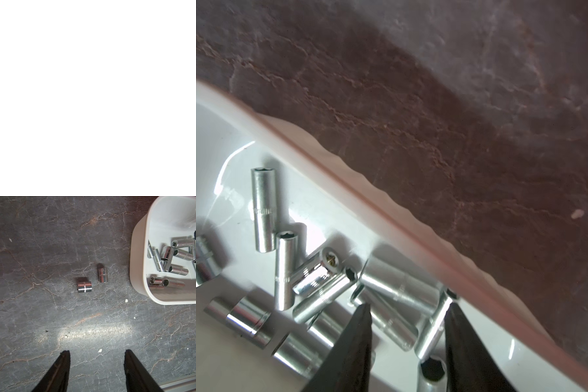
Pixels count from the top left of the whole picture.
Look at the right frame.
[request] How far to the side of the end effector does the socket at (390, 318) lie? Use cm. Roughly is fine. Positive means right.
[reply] -1
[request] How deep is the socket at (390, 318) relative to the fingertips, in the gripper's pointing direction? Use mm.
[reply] 29
